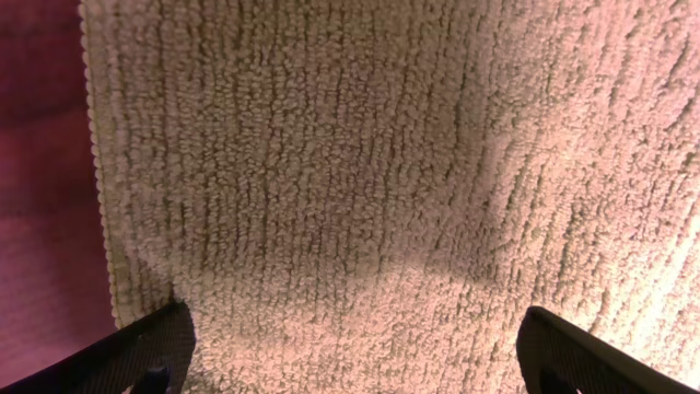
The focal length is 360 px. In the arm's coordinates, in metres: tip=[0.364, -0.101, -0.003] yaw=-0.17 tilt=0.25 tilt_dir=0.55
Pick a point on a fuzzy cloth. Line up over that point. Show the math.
Fuzzy cloth: pixel (397, 169)
Spot straight below the gripper: (345, 310)
Error right in the picture ≈ 0.013 m
Error up in the picture ≈ 0.040 m
Picture right, in the arm's axes = (cos(yaw), sin(yaw)) = (cos(-0.17), sin(-0.17)) = (0.986, -0.169)
Picture up, in the arm's axes = (-sin(yaw), cos(yaw)) = (0.169, 0.986)
Move = error right × picture right + error up × picture up = 0.013 × (0.986, -0.169) + 0.040 × (0.169, 0.986) = (0.020, 0.037) m
Target = tip + move = (0.364, -0.101) + (0.020, 0.037) = (0.384, -0.064) m
Length of the move = √(0.020² + 0.037²) = 0.042 m
Lined up already (within 0.02 m)? 0.042 ≥ 0.02, so no
